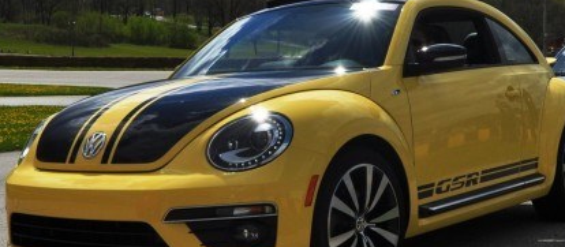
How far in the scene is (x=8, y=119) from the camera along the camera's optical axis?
18889 mm

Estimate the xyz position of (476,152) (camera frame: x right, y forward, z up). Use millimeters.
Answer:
(1198, 5661, -176)

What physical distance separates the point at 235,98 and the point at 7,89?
95.9ft

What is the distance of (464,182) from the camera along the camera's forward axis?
18.2 feet

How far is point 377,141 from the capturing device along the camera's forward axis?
4.74 m

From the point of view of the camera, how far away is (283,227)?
418 centimetres

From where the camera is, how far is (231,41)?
19.4 feet

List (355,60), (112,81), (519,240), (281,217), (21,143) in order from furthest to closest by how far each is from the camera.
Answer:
(112,81), (21,143), (519,240), (355,60), (281,217)

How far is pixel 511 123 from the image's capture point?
239 inches

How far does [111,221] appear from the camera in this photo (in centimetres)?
417

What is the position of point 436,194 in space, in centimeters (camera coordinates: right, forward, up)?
(88, 526, -41)

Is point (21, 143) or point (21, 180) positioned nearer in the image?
point (21, 180)

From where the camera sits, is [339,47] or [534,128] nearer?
[339,47]

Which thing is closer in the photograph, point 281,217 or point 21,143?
point 281,217

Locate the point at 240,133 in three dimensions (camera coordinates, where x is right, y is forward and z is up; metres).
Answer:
(-0.19, 4.27, -0.04)

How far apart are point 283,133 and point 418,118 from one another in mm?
1157

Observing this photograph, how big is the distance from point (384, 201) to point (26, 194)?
1.79 metres

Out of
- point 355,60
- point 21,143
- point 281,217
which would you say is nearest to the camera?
point 281,217

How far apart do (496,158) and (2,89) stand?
28.6 m

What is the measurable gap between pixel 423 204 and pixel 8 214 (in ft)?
7.27

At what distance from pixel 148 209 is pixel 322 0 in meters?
2.34

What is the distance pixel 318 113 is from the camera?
4.43 meters

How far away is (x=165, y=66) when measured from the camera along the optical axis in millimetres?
63591
